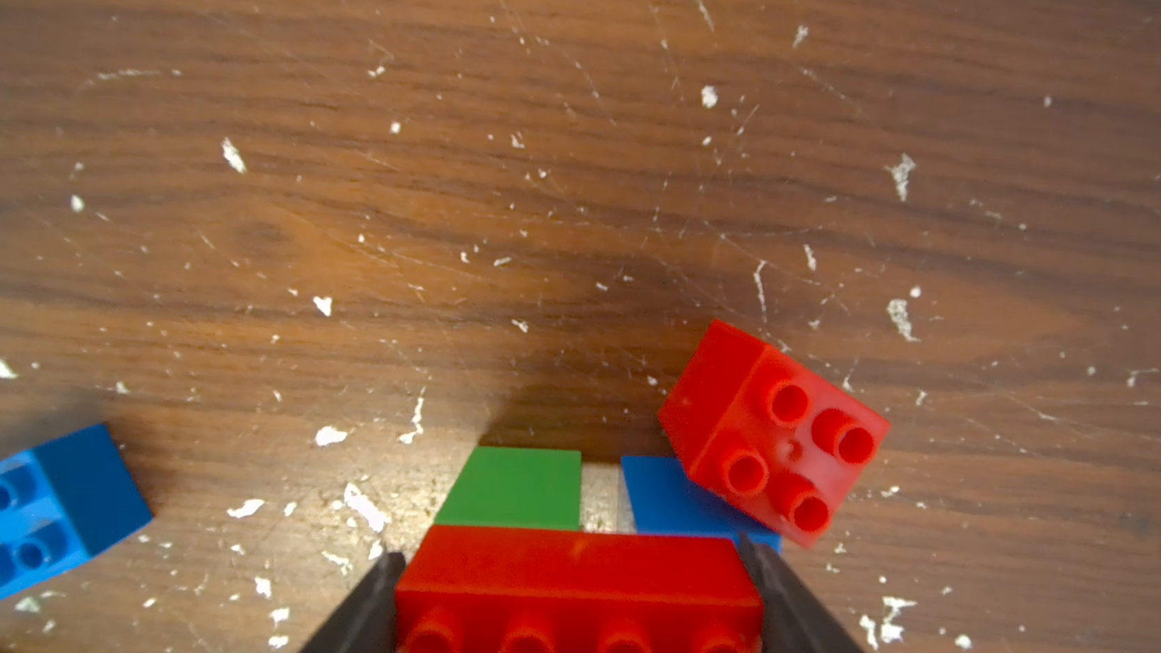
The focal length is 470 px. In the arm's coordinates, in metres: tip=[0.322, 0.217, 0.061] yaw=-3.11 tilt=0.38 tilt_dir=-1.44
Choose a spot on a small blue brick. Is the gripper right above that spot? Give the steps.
Small blue brick: pixel (42, 511)
Going straight down, the gripper lands at: (563, 580)
Gap right in the image: about -0.136 m
Gap up in the image: about 0.000 m
Image right, in the arm's axes = (cos(yaw), sin(yaw)) = (cos(-3.11), sin(-3.11)) = (-1.000, -0.032)
Image up, in the arm's axes = (-sin(yaw), cos(yaw)) = (0.032, -1.000)
Move = gap right * image right + gap up * image up = -0.136 * (-1.000, -0.032) + 0.000 * (0.032, -1.000) = (0.136, 0.004) m
Target = tip + move = (0.322, 0.217) + (0.136, 0.004) = (0.458, 0.221) m
Distance to move = sqrt(0.136^2 + 0.004^2) = 0.136 m
Lined up (within 0.02 m)? 0.136 >= 0.02, so no
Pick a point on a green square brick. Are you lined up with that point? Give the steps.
Green square brick: pixel (518, 488)
Going straight down, the gripper lands at: (563, 580)
Gap right in the image: about -0.011 m
Gap up in the image: about 0.009 m
Image right, in the arm's axes = (cos(yaw), sin(yaw)) = (cos(-3.11), sin(-3.11)) = (-1.000, -0.032)
Image up, in the arm's axes = (-sin(yaw), cos(yaw)) = (0.032, -1.000)
Move = gap right * image right + gap up * image up = -0.011 * (-1.000, -0.032) + 0.009 * (0.032, -1.000) = (0.011, -0.009) m
Target = tip + move = (0.322, 0.217) + (0.011, -0.009) = (0.333, 0.208) m
Distance to move = sqrt(0.011^2 + (-0.009)^2) = 0.014 m
Lined up (within 0.02 m)? 0.014 < 0.02, so yes
